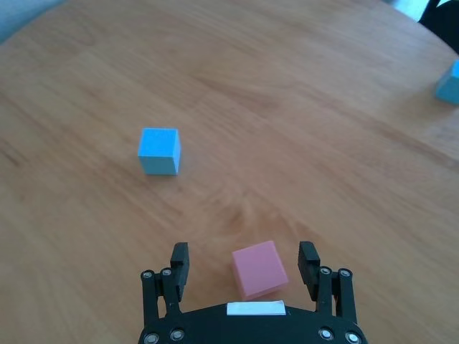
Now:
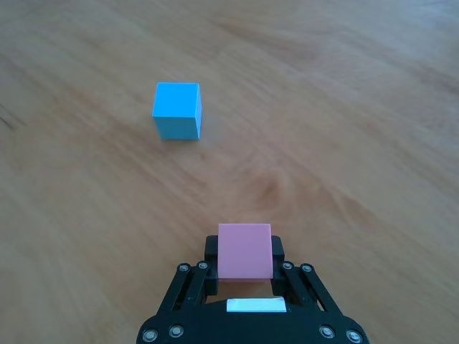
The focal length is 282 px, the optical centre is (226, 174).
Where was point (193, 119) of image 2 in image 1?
[172, 158]
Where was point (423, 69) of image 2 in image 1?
[365, 117]
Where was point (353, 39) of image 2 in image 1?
[309, 92]
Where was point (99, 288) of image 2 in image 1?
[86, 302]
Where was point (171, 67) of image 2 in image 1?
[156, 114]
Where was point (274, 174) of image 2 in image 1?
[239, 204]
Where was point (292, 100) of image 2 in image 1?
[256, 142]
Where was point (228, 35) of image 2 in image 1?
[205, 87]
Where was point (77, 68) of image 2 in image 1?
[76, 113]
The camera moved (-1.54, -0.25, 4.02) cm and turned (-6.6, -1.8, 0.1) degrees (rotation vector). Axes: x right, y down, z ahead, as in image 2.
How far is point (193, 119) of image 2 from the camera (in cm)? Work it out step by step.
In image 1: (172, 158)
Lens distortion: small
With the camera's turn undone = (172, 158) rotated by (6.6, 1.8, -0.1) degrees = (180, 125)
Shift in x = 180 - 193 = -13 px
Pixels from centre = 180 - 226 = -46 px
Depth = (focal length * move right - pixels from centre * move ahead) / shift = (282 * (-1.54) - (-46) * 4.02) / (-13) = (-434.28 - (-184.92)) / (-13) = -249.36 / (-13) = 19.2 cm
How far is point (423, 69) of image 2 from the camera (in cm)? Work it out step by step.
In image 1: (365, 117)
Lens distortion: small
With the camera's turn undone = (365, 117) rotated by (6.6, 1.8, -0.1) degrees = (381, 81)
Shift in x = 381 - 423 = -42 px
Pixels from centre = 381 - 226 = 155 px
Depth = (focal length * move right - pixels from centre * move ahead) / shift = (282 * (-1.54) - 155 * 4.02) / (-42) = (-434.28 - 623.1) / (-42) = -1057.38 / (-42) = 25.2 cm
